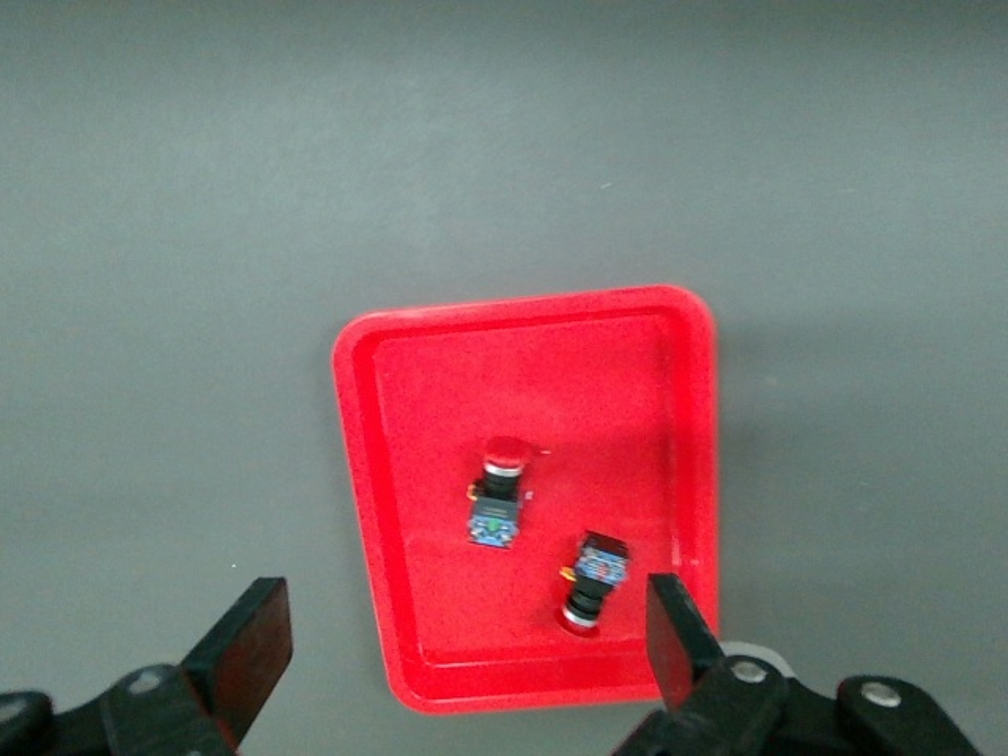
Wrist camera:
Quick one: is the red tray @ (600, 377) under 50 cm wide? yes
